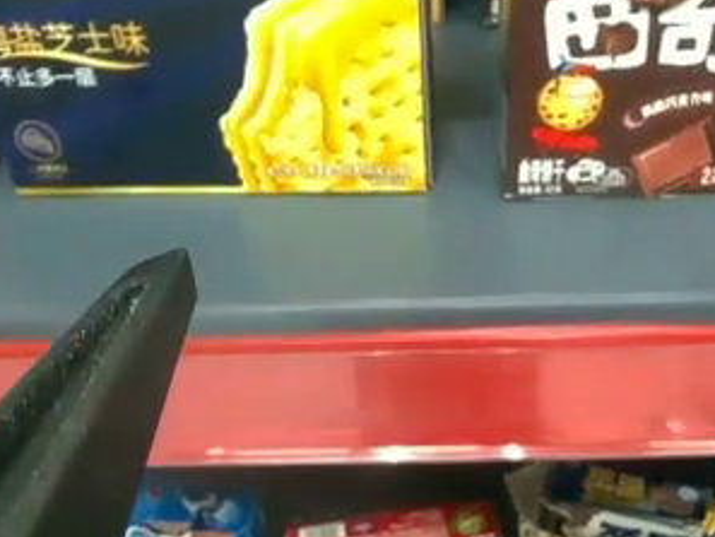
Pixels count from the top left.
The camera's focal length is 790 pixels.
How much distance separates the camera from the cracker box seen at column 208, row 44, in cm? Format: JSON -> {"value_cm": 26.8}
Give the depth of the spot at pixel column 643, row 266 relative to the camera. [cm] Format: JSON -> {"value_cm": 24.5}
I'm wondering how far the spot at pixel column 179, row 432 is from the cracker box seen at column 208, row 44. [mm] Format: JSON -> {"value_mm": 125}
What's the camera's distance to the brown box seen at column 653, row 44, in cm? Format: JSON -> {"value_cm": 24.3}
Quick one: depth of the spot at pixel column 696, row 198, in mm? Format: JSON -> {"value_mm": 276}
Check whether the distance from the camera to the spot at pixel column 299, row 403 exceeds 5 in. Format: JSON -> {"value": true}
